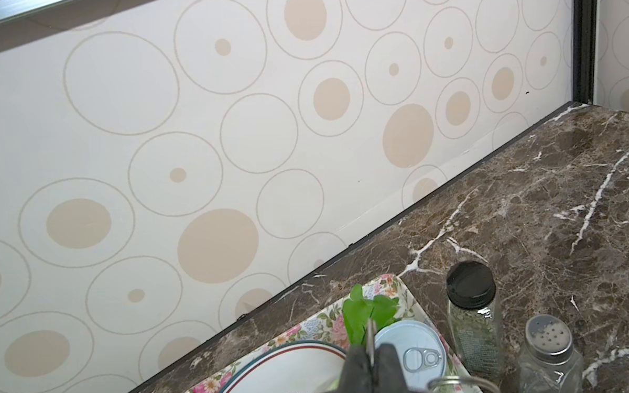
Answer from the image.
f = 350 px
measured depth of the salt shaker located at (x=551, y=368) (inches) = 10
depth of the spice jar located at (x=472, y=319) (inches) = 12
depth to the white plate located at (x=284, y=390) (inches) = 16
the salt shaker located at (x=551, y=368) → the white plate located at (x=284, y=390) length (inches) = 11
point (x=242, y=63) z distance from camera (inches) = 18
